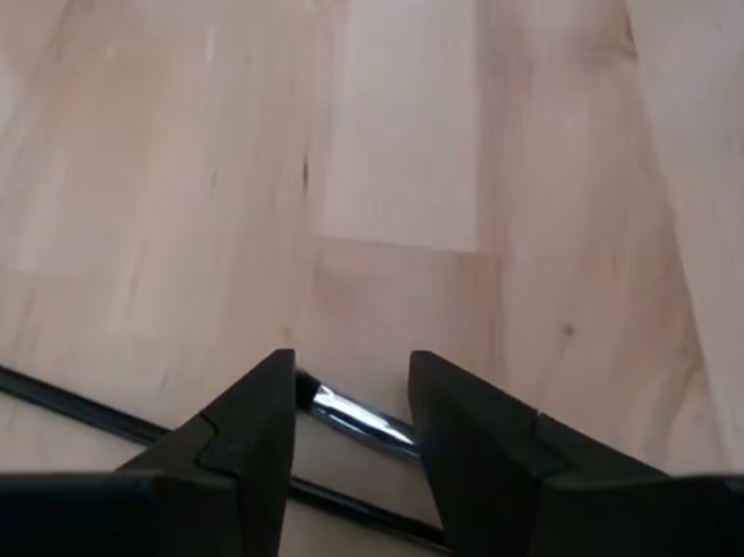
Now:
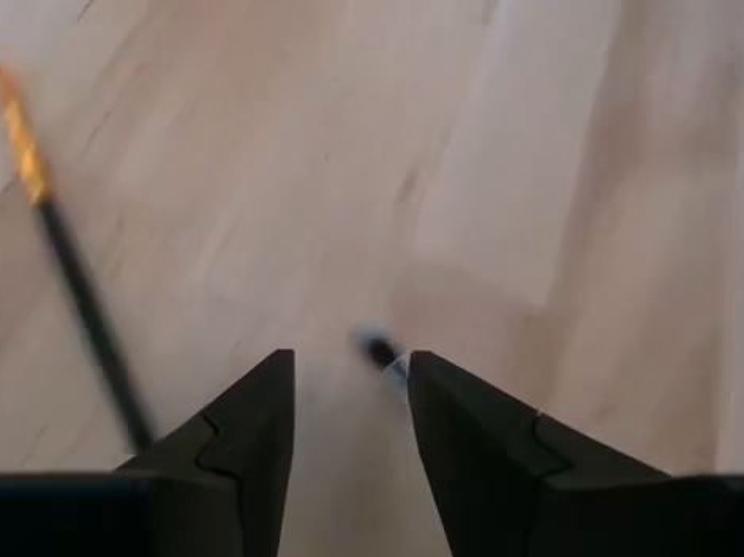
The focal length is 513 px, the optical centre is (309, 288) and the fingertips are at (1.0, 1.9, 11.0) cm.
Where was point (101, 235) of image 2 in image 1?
[11, 318]
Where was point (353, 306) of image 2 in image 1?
[275, 304]
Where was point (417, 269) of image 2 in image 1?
[332, 247]
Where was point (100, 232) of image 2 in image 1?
[8, 316]
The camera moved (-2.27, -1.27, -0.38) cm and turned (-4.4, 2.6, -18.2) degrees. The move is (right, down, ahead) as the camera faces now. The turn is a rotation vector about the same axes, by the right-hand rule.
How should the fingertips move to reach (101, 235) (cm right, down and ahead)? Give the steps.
Same point in image 1: (11, 318)
Lens distortion: small
With the camera's turn undone = (11, 318) rotated by (4.4, -2.6, 18.2) degrees = (-10, 178)
Parallax in x = -10 - 101 = -111 px
Pixels from centre = -10 - 309 = -319 px
Depth = (focal length · move right - pixels from centre · move ahead) / parallax = (513 · (-2.27) - (-319) · (-0.38)) / (-111) = (-1164.51 - 121.22) / (-111) = -1285.73 / (-111) = 11.6 cm
Right of the camera = (x - centre x) · depth / focal length = (101 - 309) · 11.6 / 513 = -4.7 cm
Down from the camera = (y - centre y) · depth / focal length = (235 - 288) · 11.6 / 513 = -1.2 cm
From the fingertips = (right, down, depth) - fingertips = (-4.7, -1.2, 11.6) - (1.0, 1.9, 11.0) = (-5.7, -3.1, 0.6) cm
Between the fingers? no
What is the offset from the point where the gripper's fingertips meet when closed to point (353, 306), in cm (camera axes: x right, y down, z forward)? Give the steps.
Same point in image 1: (275, 304)
Lens distortion: small
With the camera's turn undone = (275, 304) rotated by (4.4, -2.6, 18.2) degrees = (255, 250)
Parallax in x = 255 - 353 = -98 px
Pixels from centre = 255 - 309 = -54 px
Depth = (focal length · move right - pixels from centre · move ahead) / parallax = (513 · (-2.27) - (-54) · (-0.38)) / (-98) = (-1164.51 - 20.52) / (-98) = -1185.03 / (-98) = 12.1 cm
Right of the camera = (x - centre x) · depth / focal length = (353 - 309) · 12.1 / 513 = 1.0 cm
Down from the camera = (y - centre y) · depth / focal length = (306 - 288) · 12.1 / 513 = 0.4 cm
From the fingertips = (right, down, depth) - fingertips = (1.0, 0.4, 12.1) - (1.0, 1.9, 11.0) = (0.0, -1.5, 1.1) cm
Between the fingers? maybe
